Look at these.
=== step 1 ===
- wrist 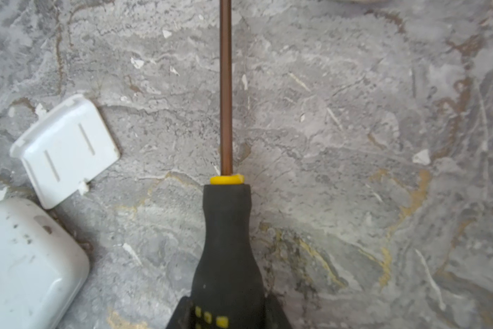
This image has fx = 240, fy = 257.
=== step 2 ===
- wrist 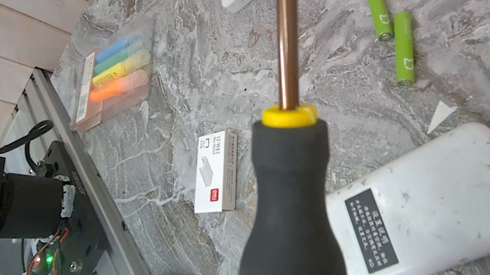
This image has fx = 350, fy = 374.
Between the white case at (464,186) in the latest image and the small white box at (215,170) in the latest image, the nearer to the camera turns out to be the white case.
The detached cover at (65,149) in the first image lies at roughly 12 centimeters from the camera.
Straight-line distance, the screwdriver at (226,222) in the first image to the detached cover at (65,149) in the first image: 9 centimeters.
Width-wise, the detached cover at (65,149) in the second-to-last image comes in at 5 centimeters.
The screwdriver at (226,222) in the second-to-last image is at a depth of 8 centimeters.
